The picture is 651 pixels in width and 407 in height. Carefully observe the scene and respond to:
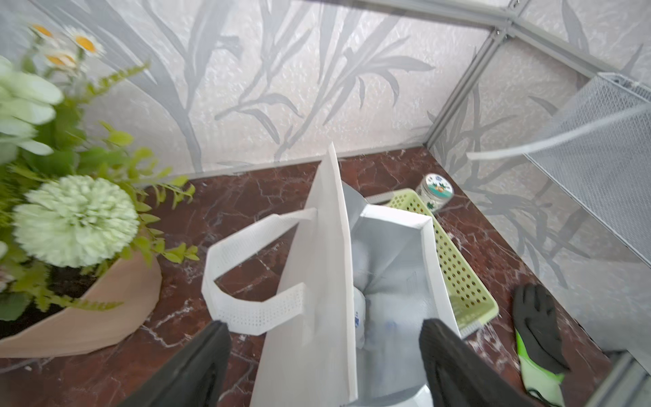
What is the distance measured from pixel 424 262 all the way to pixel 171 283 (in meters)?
0.429

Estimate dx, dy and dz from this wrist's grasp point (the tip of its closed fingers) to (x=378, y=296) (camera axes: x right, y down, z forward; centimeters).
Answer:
(10.0, 11.1, 32.1)

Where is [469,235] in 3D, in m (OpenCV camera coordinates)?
(0.414, 0.089, 0.648)

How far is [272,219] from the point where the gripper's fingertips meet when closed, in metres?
0.123

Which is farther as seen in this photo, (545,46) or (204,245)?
(545,46)

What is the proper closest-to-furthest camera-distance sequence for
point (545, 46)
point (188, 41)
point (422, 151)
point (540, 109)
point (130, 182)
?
point (130, 182) → point (188, 41) → point (545, 46) → point (540, 109) → point (422, 151)

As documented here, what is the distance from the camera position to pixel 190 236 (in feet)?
1.545

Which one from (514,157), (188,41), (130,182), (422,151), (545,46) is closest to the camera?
(130,182)

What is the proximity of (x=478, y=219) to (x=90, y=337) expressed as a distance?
2.852ft

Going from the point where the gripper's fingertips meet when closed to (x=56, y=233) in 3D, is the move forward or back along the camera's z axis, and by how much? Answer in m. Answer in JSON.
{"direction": "forward", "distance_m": 0.059}

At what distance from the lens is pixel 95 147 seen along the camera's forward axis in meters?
0.222

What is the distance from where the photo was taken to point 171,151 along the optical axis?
522 mm

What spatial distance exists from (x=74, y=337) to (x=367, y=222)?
35.6 cm

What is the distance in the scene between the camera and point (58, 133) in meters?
0.192

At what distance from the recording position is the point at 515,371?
457 mm

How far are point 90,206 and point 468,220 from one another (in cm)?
79.9

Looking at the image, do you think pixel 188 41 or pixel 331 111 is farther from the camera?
pixel 331 111

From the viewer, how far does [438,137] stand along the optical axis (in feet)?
2.890

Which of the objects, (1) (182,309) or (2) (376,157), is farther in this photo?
(2) (376,157)

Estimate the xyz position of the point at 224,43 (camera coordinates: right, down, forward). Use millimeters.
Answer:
(-183, -271, 417)

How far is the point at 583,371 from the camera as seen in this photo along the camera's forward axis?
484 mm

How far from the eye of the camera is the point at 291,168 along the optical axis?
2.119 feet

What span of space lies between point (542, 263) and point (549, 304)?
15.2cm

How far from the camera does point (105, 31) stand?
0.343 m

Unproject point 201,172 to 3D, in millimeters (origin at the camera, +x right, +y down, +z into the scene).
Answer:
(-318, -73, 592)

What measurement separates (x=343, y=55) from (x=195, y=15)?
301 millimetres

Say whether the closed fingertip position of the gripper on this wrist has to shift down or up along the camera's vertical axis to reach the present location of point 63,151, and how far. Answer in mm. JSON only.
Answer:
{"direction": "up", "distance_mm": 91}
